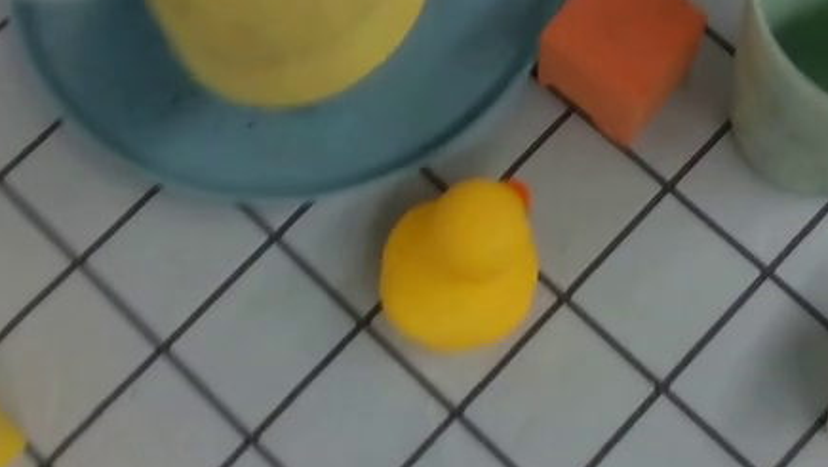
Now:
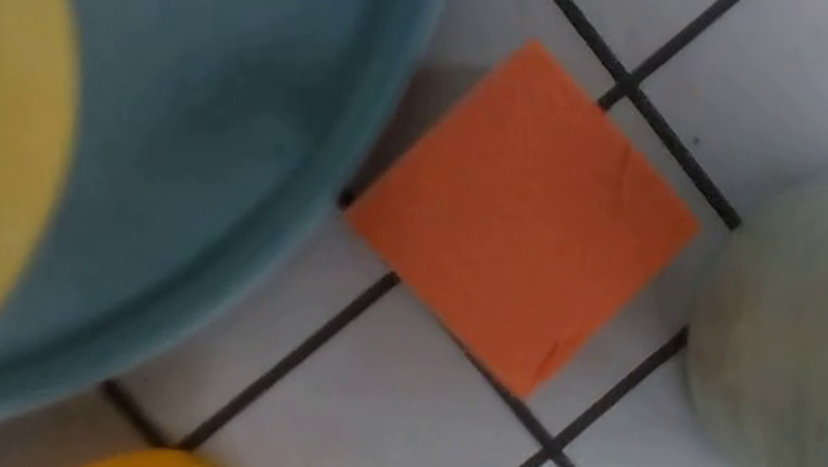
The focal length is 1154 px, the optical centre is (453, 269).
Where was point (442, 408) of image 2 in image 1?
[604, 174]
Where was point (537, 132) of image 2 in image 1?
out of view
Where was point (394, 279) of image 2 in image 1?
[567, 113]
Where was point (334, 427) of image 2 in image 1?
[547, 190]
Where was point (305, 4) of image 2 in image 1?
out of view
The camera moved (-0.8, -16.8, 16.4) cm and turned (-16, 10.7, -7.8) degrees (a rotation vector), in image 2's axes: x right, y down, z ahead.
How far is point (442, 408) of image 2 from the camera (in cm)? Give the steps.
Same point in image 1: (604, 174)
Lens distortion: small
Without the rotation = (604, 174) rotated by (16, -10.7, 7.8) degrees = (425, -157)
Parallax in y = -157 - 408 = -565 px
Pixels from centre = -157 - 269 = -426 px
Depth = (focal length * move down - pixels from centre * move ahead) / parallax = (1154 * (-16.8) - (-426) * 16.4) / (-565) = (-19387.2 - (-6986.4)) / (-565) = -12400.8 / (-565) = 21.9 cm
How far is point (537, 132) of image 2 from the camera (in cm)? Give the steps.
Same point in image 1: out of view, so can't triangulate
Estimated depth ~ 18.3 cm
